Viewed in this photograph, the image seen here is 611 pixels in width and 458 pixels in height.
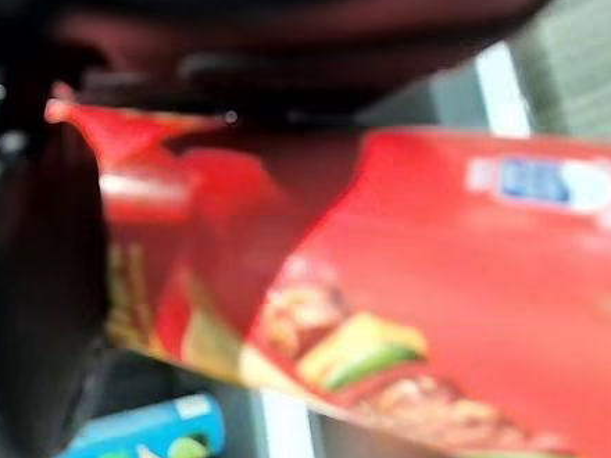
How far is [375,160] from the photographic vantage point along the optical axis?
0.084 metres

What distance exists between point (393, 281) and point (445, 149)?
0.028 meters

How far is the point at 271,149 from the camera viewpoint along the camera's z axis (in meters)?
0.088

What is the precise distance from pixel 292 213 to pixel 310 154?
0.013m

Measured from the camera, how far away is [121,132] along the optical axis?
9.3cm

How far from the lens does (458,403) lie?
3.16 inches

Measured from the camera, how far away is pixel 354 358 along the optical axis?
0.081 m

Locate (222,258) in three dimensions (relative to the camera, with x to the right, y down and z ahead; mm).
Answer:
(-17, 6, 82)

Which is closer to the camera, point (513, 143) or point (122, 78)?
point (122, 78)

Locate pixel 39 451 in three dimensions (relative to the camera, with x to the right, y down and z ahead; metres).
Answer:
(-0.054, 0.045, 0.082)

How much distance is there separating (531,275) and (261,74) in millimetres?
53

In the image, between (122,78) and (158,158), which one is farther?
(158,158)

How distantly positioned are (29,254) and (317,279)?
0.159 feet

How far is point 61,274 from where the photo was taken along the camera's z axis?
72 millimetres

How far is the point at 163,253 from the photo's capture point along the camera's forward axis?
85mm

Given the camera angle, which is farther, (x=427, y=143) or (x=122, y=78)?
(x=427, y=143)

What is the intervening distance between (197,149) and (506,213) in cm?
6.0

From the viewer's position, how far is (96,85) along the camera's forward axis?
64 mm

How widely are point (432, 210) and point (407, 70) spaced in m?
0.025

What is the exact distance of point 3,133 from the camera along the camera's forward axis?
0.055 m

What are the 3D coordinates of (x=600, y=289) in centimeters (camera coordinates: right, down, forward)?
(4.4, 0.9, 6.9)
